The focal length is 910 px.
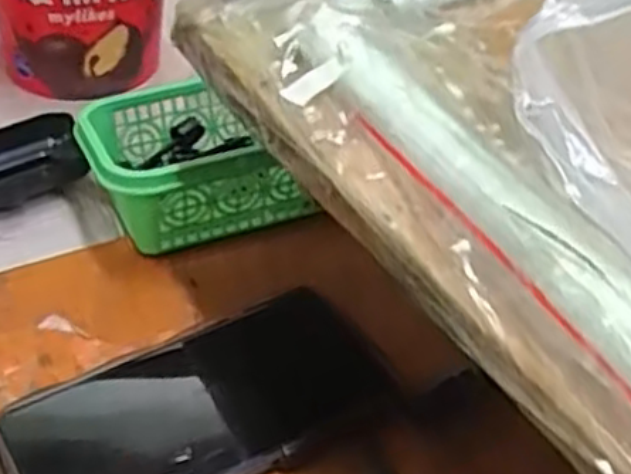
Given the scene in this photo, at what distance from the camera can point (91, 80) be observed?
578 mm

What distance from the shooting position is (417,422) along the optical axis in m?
0.400

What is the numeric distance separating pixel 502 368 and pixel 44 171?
1.097 ft

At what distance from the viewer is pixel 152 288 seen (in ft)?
1.485

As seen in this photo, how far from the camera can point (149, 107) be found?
0.500 m

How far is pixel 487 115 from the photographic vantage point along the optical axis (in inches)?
12.94

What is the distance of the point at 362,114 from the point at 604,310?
0.382 feet

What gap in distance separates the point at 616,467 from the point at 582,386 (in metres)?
0.021

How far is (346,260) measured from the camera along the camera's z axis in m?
0.513

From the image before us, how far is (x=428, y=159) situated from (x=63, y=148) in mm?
295

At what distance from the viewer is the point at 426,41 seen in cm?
36.2

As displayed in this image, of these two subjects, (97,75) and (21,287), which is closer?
(21,287)

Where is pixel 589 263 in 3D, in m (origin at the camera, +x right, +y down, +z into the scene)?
(0.072, 0.007, 0.260)

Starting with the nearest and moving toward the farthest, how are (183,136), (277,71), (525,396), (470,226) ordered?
(525,396) → (470,226) → (277,71) → (183,136)

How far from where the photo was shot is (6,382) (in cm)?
39.7

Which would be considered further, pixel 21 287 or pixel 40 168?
pixel 40 168

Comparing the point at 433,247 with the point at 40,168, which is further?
the point at 40,168

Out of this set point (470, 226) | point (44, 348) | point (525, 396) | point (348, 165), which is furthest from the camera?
point (44, 348)

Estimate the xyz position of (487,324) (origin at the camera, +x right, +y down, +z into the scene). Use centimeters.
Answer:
(4.6, 2.4, 26.2)

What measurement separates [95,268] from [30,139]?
0.110m

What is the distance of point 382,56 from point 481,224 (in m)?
0.096

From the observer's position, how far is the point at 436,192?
29.7cm

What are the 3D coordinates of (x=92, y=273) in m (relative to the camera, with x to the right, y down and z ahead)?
(-0.114, 0.019, 0.457)
